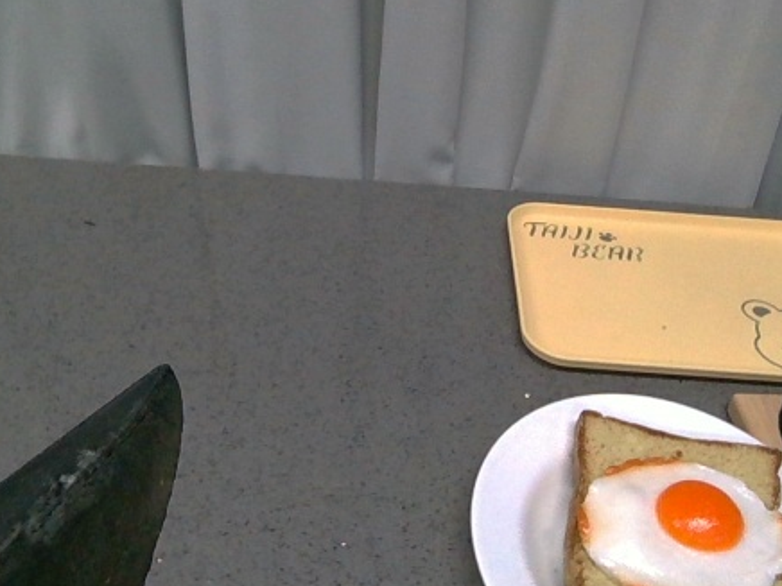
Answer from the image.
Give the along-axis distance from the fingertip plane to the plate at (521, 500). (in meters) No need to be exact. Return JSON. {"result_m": 0.19}
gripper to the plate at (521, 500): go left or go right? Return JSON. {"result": "right"}
